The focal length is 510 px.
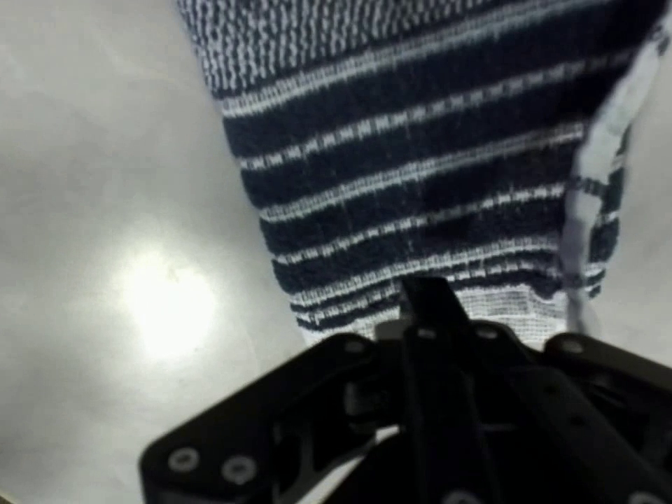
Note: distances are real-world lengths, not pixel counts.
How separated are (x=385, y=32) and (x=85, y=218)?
5.19 inches

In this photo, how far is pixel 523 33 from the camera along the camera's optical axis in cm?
14.8

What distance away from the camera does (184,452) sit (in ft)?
0.285

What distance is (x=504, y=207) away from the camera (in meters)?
0.182

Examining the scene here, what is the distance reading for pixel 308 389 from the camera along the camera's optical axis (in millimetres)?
104

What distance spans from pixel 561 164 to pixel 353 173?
70 millimetres

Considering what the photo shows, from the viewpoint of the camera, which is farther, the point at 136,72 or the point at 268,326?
the point at 268,326

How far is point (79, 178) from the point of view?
18.9cm

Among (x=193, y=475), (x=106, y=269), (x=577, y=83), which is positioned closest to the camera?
(x=193, y=475)

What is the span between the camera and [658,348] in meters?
0.253

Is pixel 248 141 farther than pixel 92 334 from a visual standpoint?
No

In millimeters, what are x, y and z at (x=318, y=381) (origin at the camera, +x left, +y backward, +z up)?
(4, -106, -27)

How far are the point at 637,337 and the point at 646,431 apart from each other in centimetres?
16.4

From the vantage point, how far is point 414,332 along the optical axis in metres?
0.128

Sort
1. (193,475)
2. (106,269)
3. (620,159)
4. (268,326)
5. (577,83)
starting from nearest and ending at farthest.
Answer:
(193,475)
(577,83)
(620,159)
(106,269)
(268,326)

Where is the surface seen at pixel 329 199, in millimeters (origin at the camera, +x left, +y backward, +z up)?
(2, -176, 18)

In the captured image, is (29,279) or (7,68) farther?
(29,279)

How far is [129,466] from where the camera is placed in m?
0.289

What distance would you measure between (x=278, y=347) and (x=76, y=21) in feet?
0.499

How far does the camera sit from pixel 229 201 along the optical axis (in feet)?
0.645

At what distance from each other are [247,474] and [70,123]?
0.143 meters

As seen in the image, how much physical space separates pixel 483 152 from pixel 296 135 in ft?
0.202

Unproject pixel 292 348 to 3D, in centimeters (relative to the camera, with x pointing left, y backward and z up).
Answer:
(2.1, -24.2, -4.5)
